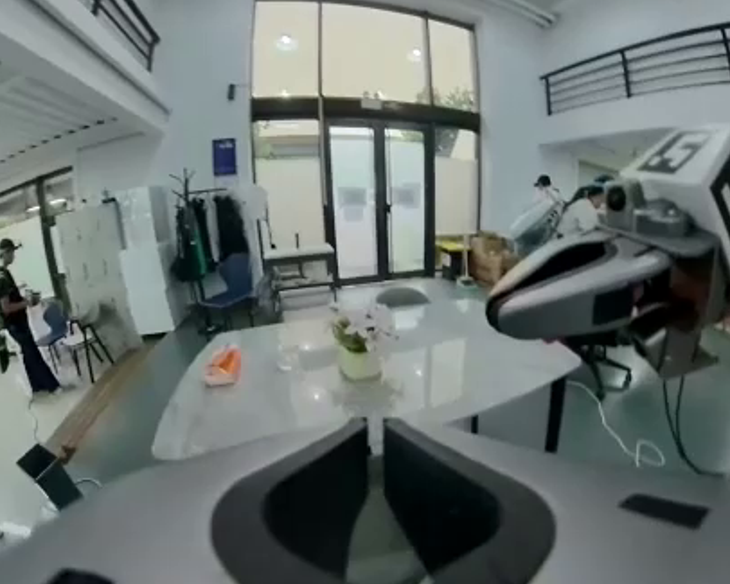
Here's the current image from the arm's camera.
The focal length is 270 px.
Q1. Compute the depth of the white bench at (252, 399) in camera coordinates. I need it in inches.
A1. Roughly 25.1 in

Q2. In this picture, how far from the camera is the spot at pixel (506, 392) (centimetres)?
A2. Roughly 58.6 cm

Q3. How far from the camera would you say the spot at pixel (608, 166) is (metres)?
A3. Roughly 4.487 m

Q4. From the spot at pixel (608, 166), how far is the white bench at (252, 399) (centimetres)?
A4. Roughly 760.6 cm

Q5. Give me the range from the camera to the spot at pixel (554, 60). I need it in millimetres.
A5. Roughly 3266 mm

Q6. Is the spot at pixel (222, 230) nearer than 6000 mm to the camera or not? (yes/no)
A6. Yes

